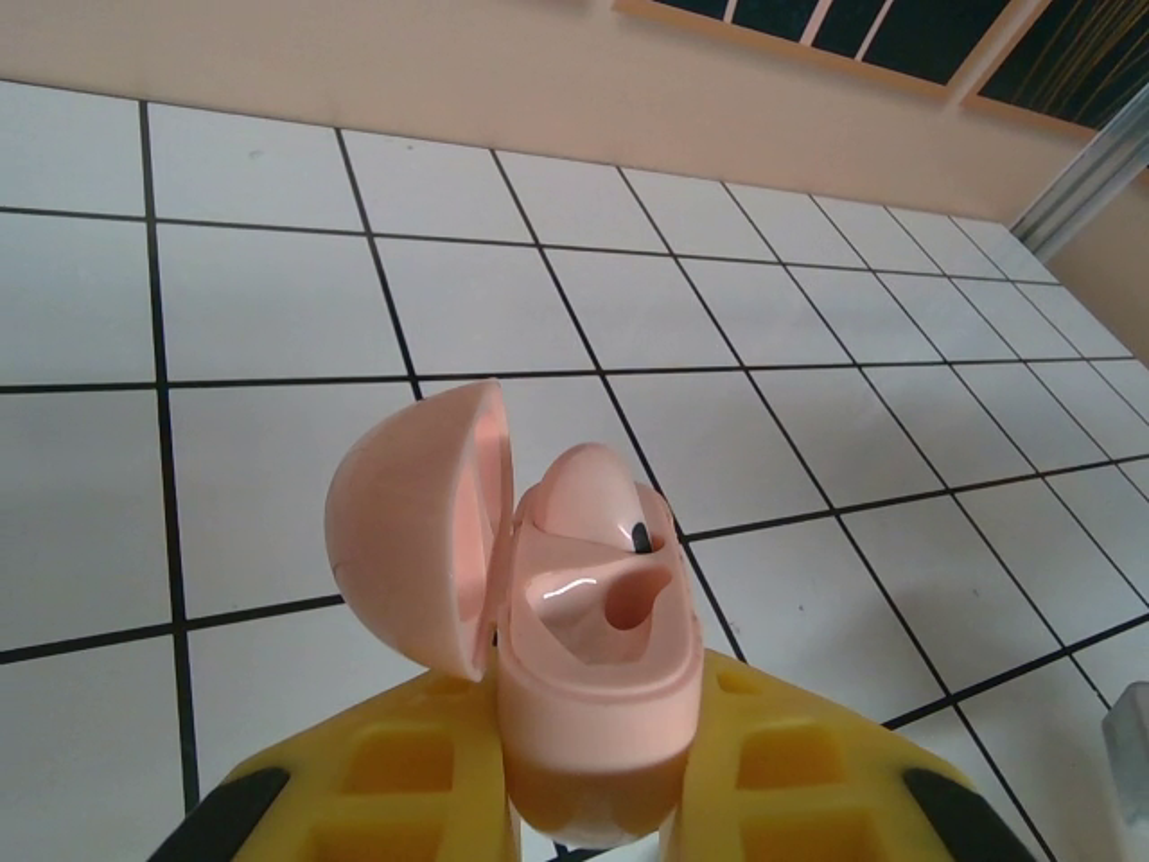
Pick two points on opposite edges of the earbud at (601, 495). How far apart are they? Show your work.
Real size ≈ 1.2 cm
Edges: (540, 481), (640, 504)
Size in the image = √((640 − 540)² + (504 − 481)²) = 103 px
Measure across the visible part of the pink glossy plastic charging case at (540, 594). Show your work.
Real size ≈ 4.5 cm
Edges: (392, 416), (683, 766)
Size in the image = √((683 − 392)² + (766 − 416)²) = 455 px
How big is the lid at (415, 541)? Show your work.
Real size ≈ 2.8 cm
Edges: (406, 656), (428, 400)
Size in the image = √((428 − 406)² + (656 − 400)²) = 257 px
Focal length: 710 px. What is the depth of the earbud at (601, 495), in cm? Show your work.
Distance = focal length × real size ÷ size in the image = 710 × 1.2 ÷ 103 = 8.3 cm
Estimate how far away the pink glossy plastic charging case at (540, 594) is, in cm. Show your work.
Distance = focal length × real size ÷ size in the image = 710 × 4.5 ÷ 455 = 7.0 cm
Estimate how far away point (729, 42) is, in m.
0.470
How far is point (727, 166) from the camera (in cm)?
55.8
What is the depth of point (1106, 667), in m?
0.370
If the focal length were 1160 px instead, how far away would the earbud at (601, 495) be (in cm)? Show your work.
Distance = focal length × real size ÷ size in the image = 1160 × 1.2 ÷ 103 = 13.5 cm
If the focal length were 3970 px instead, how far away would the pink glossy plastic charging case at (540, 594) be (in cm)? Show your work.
Distance = focal length × real size ÷ size in the image = 3970 × 4.5 ÷ 455 = 39.3 cm
